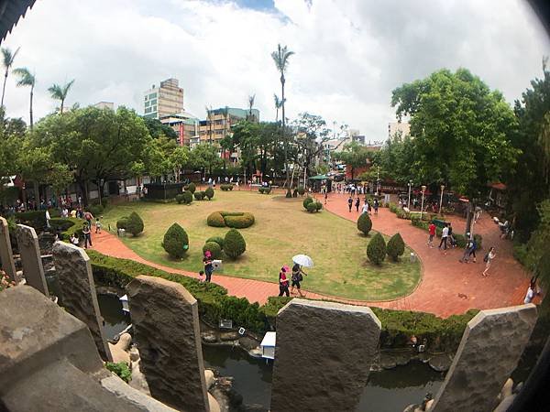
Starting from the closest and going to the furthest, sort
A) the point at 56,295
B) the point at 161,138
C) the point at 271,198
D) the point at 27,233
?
the point at 27,233
the point at 56,295
the point at 271,198
the point at 161,138

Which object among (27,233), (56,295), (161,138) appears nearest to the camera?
(27,233)

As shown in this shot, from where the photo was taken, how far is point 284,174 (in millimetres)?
51094

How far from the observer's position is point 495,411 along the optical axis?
18.4ft

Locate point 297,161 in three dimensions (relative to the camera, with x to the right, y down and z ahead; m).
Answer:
(2.60, -5.15, 42.06)

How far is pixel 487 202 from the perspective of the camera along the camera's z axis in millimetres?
22922

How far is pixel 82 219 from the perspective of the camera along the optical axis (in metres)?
21.2

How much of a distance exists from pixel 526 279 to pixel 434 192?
18951 millimetres

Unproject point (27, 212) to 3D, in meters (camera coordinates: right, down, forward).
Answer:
(-14.55, 0.41, 21.38)

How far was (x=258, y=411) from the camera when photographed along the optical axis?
24.1 feet

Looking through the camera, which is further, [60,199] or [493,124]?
[60,199]

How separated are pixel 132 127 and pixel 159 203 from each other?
6.74 m

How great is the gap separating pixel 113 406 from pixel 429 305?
11000 millimetres

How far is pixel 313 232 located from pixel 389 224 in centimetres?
579

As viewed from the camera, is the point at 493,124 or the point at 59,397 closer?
the point at 59,397

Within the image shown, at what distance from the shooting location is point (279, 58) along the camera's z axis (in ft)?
121

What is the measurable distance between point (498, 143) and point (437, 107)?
2804mm

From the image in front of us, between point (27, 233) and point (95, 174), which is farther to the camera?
point (95, 174)

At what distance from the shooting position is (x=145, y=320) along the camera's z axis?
5.82m

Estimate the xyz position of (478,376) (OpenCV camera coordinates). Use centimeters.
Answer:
(309, 259, 550)

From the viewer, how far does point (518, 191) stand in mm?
13789

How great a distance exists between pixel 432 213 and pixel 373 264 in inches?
533

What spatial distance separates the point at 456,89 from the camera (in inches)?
624
